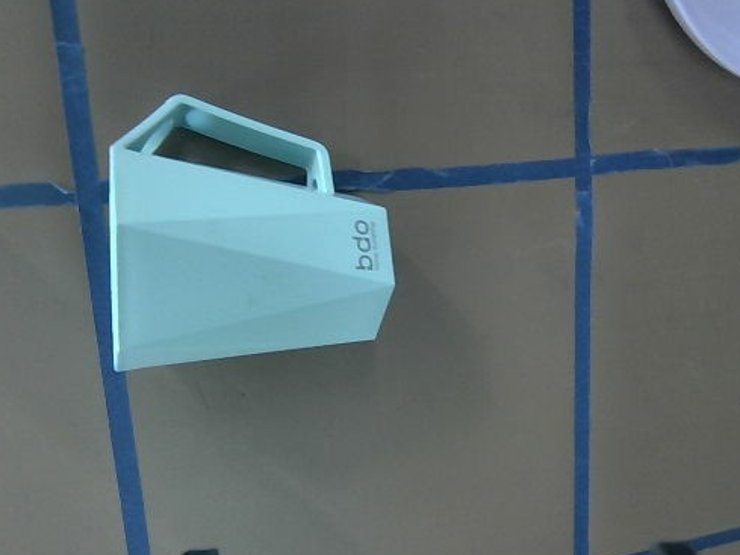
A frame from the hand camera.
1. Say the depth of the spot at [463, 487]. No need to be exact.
379 millimeters
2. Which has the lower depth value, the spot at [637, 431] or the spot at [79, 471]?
the spot at [79, 471]
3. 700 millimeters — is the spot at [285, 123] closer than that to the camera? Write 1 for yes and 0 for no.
1
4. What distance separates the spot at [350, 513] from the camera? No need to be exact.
361 millimeters
